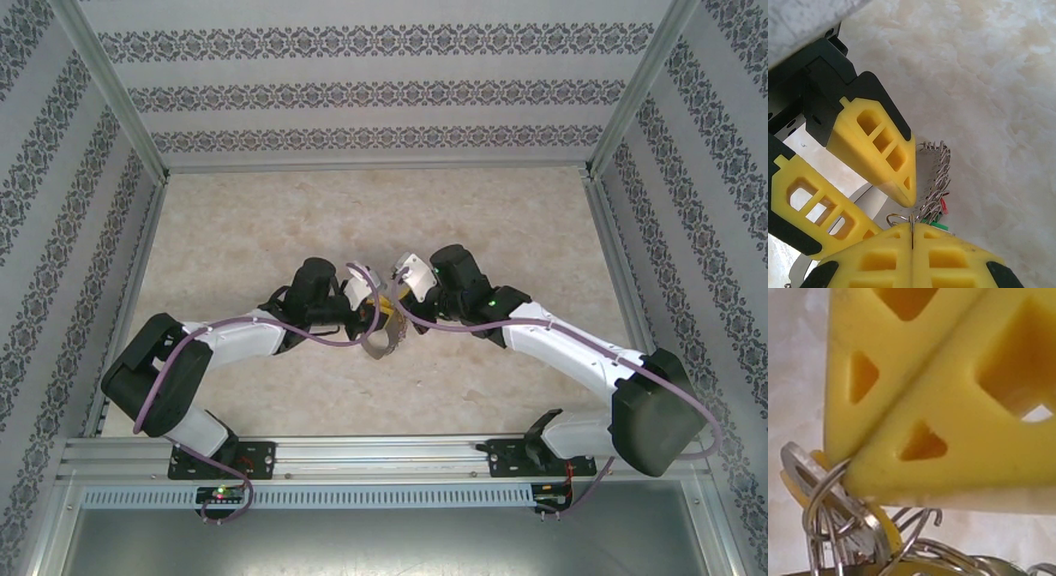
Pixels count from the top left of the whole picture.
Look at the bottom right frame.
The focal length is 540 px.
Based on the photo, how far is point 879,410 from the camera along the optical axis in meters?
0.067

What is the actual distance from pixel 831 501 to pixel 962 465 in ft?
0.105

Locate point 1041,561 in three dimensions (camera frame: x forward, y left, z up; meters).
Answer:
(0.258, -0.057, -0.058)

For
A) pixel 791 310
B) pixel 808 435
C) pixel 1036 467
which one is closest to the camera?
pixel 1036 467

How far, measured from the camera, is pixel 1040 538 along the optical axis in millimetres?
265

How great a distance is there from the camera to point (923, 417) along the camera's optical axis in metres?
0.064

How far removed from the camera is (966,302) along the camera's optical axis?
0.201ft

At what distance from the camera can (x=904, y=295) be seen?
0.074 metres

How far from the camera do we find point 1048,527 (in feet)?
0.890

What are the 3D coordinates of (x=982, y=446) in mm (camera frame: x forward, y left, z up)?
(60, -7, -2)

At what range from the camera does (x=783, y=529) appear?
22.1cm

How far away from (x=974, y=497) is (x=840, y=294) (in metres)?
0.031

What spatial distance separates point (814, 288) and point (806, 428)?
108 millimetres

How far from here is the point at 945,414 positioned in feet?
0.206

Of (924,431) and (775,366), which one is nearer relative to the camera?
(924,431)

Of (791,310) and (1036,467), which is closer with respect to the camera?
(1036,467)
